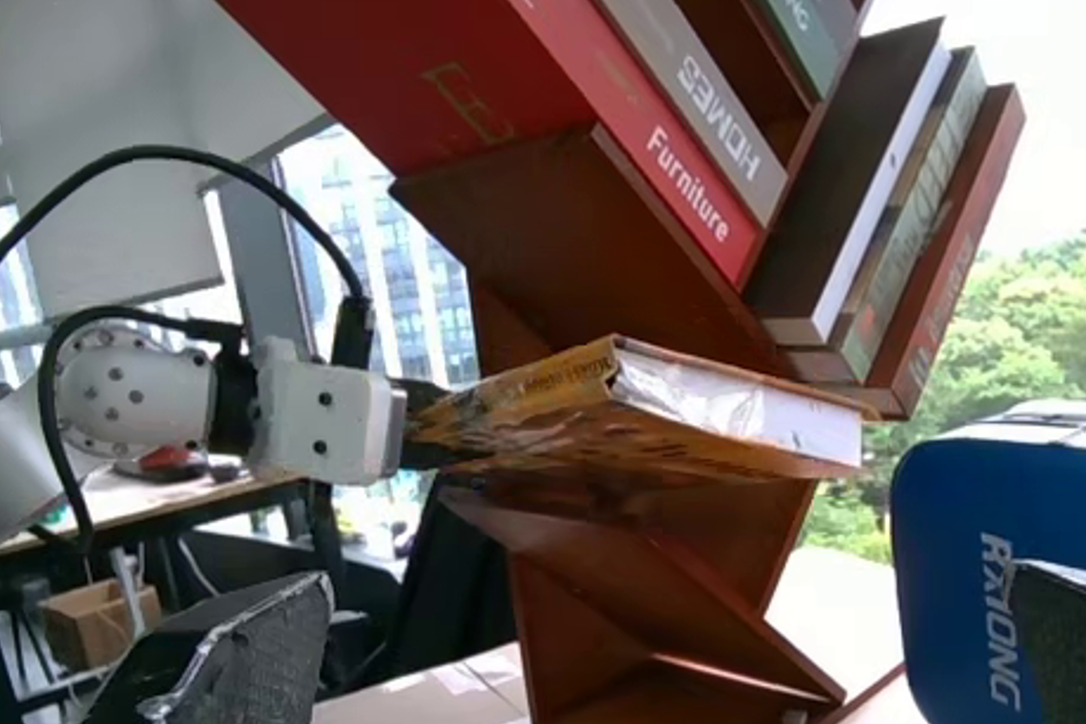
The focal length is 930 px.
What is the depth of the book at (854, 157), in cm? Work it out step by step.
Physical size ≈ 16.8 cm
Edges: (776, 339), (913, 24)
Size in pixels = √((913 − 776)² + (339 − 24)²) = 344 px
Distance from the camera = focal length × physical size / size in pixels = 930 × 16.8 / 344 = 45.4 cm
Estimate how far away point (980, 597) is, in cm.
41.8
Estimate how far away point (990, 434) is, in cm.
41.4
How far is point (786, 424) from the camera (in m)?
0.367
